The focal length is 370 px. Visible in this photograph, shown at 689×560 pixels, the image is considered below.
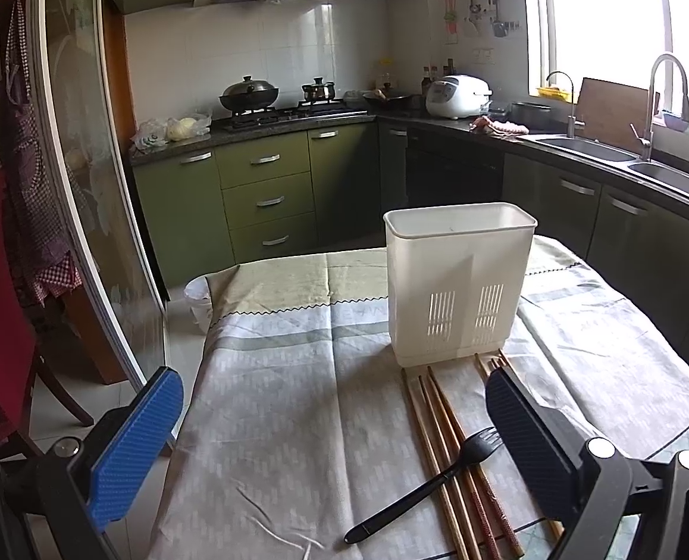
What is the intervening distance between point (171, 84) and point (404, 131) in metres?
1.361

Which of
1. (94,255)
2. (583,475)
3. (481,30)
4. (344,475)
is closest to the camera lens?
(583,475)

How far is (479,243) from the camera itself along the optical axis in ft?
1.013

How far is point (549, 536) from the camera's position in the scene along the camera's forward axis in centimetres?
20.1

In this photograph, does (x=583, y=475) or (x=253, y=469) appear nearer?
(x=583, y=475)

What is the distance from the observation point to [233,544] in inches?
8.68

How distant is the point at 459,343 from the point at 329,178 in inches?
64.10

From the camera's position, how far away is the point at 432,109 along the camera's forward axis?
158.7cm

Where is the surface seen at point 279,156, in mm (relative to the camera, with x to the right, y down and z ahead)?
(-315, -603, 1707)

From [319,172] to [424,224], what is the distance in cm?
157.5

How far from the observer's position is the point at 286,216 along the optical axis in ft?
6.158

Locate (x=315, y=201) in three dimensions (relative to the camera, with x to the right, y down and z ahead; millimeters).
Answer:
(-152, -415, 1906)

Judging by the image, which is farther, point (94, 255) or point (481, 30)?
point (481, 30)

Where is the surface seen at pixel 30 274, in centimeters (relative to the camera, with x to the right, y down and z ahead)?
(-103.9, -0.8, 88.5)

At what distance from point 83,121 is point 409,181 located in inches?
55.94

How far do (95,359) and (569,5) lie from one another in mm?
2658

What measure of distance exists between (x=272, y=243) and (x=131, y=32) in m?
1.540

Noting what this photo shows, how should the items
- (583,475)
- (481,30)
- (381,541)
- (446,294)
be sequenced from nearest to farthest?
1. (583,475)
2. (381,541)
3. (446,294)
4. (481,30)

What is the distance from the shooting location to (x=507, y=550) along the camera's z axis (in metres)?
0.200

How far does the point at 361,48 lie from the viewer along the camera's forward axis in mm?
2107

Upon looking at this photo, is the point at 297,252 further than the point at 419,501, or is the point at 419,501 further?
the point at 297,252

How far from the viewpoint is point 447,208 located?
14.00 inches

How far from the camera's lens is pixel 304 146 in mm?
1732
